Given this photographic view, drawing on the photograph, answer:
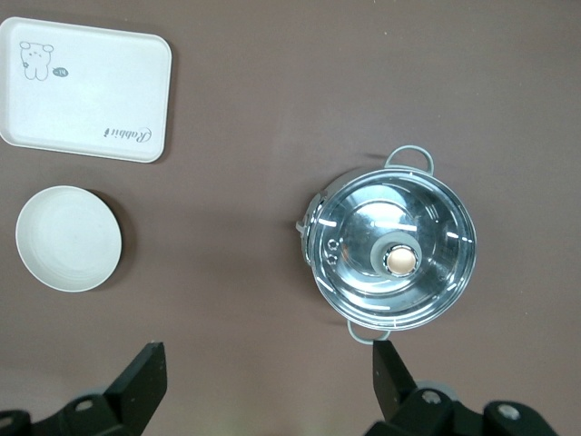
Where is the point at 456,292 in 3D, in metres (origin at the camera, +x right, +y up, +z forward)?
(0.242, -0.108, 0.518)

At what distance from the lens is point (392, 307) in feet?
1.813

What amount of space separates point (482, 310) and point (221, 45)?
67.0 cm

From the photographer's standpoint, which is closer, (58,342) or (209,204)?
(209,204)

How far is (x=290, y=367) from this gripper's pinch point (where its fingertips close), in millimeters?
562

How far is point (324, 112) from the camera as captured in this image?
61.5cm

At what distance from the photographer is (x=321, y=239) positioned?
0.529 m

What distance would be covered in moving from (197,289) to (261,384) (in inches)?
8.92

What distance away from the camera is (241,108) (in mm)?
621

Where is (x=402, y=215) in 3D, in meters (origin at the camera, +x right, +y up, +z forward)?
(0.193, 0.007, 0.616)

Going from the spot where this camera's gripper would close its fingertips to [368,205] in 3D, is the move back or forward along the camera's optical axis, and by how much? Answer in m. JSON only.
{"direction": "forward", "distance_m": 0.443}

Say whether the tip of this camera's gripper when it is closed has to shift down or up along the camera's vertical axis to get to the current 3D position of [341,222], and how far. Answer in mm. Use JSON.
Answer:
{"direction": "up", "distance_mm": 54}

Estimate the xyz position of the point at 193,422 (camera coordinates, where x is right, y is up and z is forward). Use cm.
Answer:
(-19.9, -41.0, 70.2)

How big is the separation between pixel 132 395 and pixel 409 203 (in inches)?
21.86

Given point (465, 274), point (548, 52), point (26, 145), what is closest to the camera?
point (465, 274)

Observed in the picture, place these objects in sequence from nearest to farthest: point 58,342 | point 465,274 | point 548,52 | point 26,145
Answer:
1. point 465,274
2. point 548,52
3. point 26,145
4. point 58,342

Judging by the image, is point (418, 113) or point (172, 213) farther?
point (172, 213)

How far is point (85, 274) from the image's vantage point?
66.7 cm

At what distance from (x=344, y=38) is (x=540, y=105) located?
35.5 centimetres

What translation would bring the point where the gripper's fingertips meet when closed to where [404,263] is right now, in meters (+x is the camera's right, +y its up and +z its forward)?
(0.156, 0.002, 0.294)

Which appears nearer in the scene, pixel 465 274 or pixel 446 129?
pixel 465 274

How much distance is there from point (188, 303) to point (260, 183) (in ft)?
0.888

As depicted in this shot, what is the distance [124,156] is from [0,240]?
30.2 centimetres

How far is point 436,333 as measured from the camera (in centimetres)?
65.6

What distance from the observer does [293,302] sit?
66.1cm

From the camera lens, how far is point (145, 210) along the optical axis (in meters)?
0.652

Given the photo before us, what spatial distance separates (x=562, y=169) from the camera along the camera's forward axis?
0.607 m
